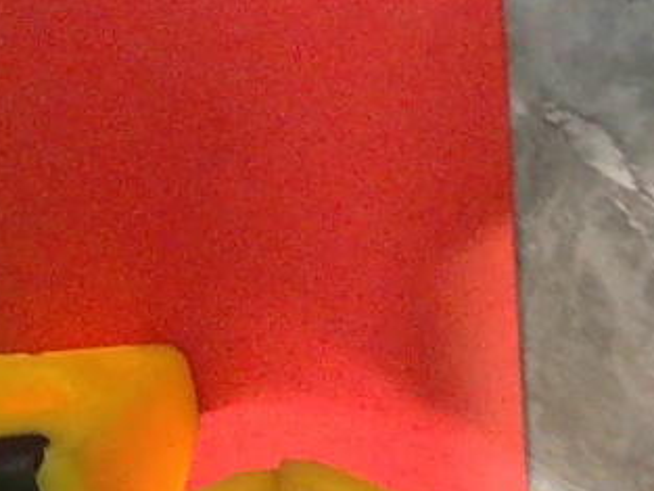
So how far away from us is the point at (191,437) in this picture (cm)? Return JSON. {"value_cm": 12.1}
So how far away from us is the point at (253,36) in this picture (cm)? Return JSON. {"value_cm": 9.9}
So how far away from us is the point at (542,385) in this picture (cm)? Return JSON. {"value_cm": 9.5}
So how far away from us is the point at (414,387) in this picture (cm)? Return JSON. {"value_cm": 10.6}
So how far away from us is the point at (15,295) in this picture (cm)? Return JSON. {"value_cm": 13.1}
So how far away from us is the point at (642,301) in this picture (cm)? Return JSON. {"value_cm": 8.4}
